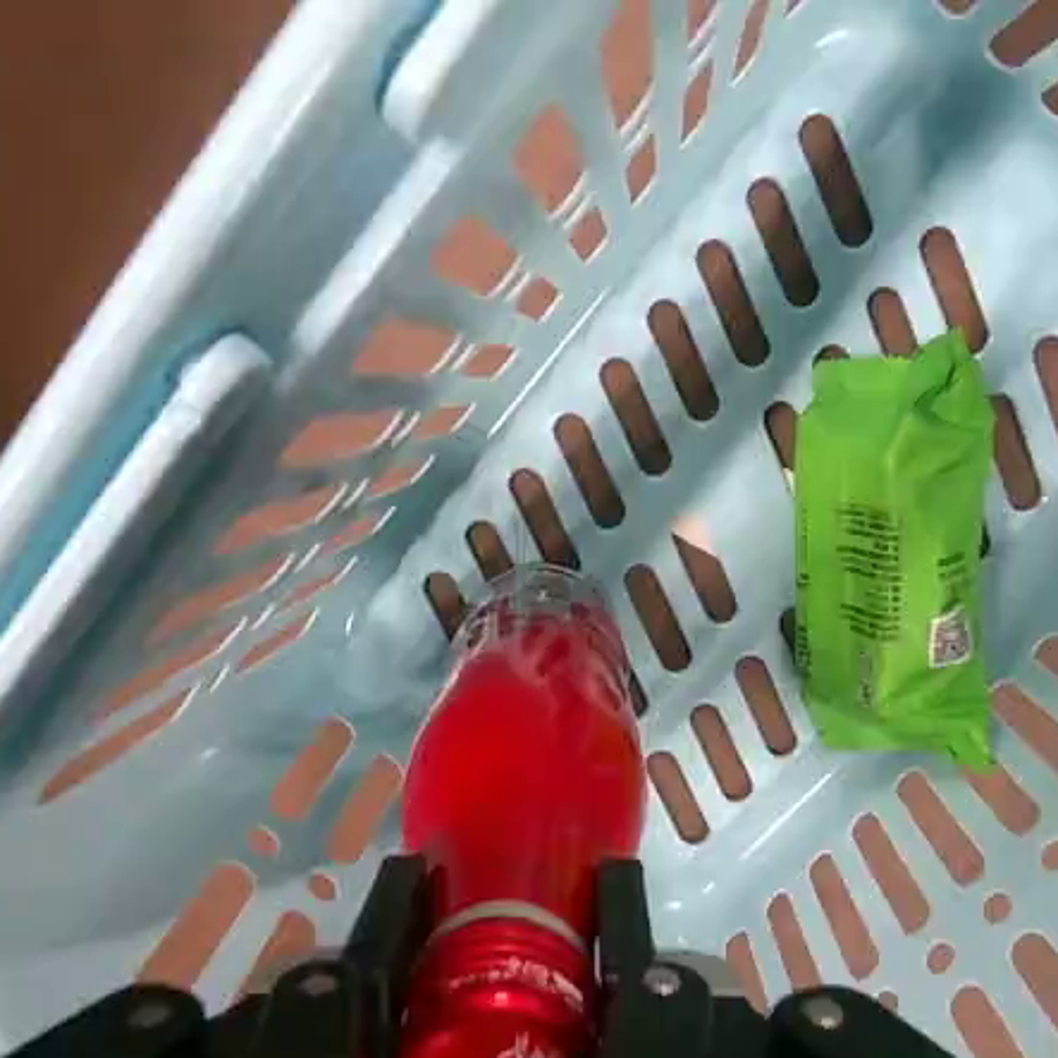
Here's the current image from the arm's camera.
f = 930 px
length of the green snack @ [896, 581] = 114 millimeters
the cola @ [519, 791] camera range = 155 millimeters
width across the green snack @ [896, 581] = 50 millimeters
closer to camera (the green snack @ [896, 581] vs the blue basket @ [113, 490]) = The blue basket
